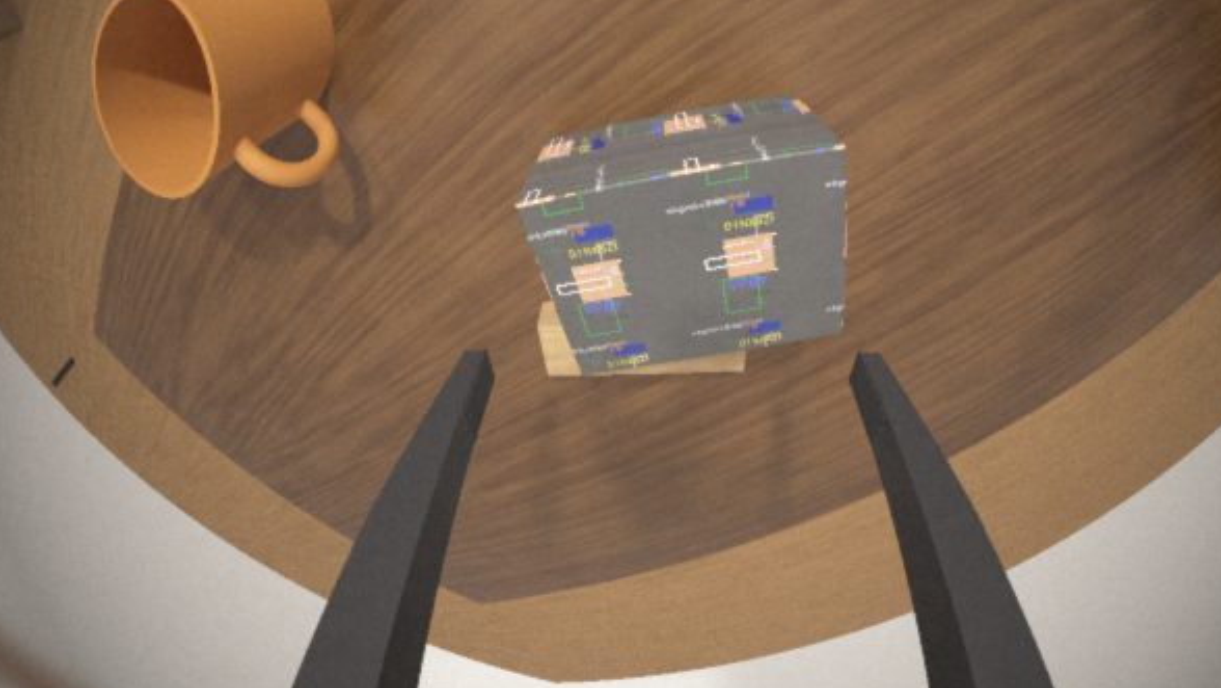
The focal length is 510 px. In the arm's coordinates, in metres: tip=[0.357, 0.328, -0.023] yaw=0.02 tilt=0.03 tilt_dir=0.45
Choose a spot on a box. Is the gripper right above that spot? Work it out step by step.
Box: pixel (692, 233)
Where the gripper would land: (667, 270)
Error right in the picture ≈ 0.008 m
Error up in the picture ≈ 0.015 m
Picture right, in the arm's axes = (cos(yaw), sin(yaw)) = (cos(0.02), sin(0.02)) = (1.000, 0.020)
Picture up, in the arm's axes = (-sin(yaw), cos(yaw)) = (-0.020, 1.000)
Move = error right × picture right + error up × picture up = 0.008 × (1.000, 0.020) + 0.015 × (-0.020, 1.000) = (0.008, 0.015) m
Goal = tip + move = (0.357, 0.328) + (0.008, 0.015) = (0.365, 0.343) m
Distance to move = √(0.008² + 0.015²) = 0.017 m
Lined up (within 0.02 m)? 0.017 < 0.02, so yes
